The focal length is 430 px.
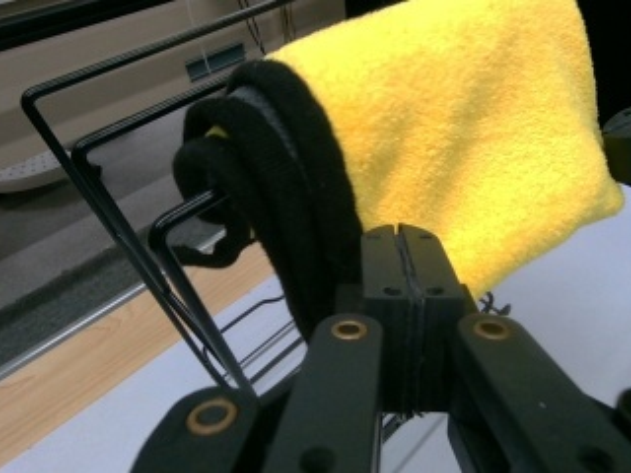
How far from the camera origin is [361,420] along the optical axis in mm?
51

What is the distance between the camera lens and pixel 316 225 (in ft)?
0.358

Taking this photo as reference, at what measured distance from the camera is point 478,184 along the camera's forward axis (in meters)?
0.139

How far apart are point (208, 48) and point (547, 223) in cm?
144.7

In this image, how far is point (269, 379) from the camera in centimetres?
35.6

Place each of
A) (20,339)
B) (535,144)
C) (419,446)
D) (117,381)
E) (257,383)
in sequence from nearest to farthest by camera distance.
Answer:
(535,144), (419,446), (257,383), (117,381), (20,339)

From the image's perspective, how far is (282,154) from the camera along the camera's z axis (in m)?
0.101

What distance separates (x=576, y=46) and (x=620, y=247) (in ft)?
1.108

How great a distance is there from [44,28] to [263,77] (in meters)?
0.924

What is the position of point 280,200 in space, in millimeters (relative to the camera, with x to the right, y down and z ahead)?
(-8, -8, 101)

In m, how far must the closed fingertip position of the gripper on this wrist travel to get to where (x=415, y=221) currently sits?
0.026

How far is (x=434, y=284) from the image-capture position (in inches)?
3.20

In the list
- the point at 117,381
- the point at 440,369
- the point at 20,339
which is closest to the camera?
the point at 440,369

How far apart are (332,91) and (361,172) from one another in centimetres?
2.5

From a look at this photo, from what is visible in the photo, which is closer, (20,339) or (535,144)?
(535,144)

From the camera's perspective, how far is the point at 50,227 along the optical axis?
153.5cm

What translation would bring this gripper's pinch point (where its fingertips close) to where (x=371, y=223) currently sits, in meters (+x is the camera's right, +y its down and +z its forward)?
(-0.003, -0.011, 0.012)

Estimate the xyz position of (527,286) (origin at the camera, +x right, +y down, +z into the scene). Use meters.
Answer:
(0.200, 0.048, 0.388)

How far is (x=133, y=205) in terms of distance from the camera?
156.3cm

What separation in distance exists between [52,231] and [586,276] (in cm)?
160.9

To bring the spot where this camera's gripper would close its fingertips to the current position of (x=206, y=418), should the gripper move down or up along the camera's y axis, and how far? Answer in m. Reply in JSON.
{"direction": "down", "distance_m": 0.017}

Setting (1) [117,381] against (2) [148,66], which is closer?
(1) [117,381]

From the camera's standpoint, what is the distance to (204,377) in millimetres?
366

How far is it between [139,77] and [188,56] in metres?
0.165

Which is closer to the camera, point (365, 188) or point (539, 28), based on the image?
point (365, 188)

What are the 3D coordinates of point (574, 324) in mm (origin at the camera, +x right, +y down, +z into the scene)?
(227, 77, 354)

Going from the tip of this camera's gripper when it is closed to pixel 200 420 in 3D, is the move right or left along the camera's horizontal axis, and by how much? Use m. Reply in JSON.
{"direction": "left", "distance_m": 0.034}
